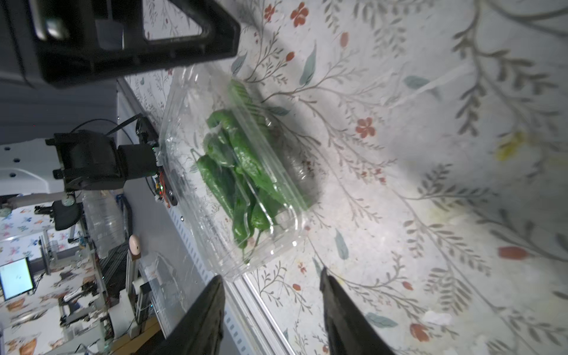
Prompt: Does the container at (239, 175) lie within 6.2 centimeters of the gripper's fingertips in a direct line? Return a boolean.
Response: false

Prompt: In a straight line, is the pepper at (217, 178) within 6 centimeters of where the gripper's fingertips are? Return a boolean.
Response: false

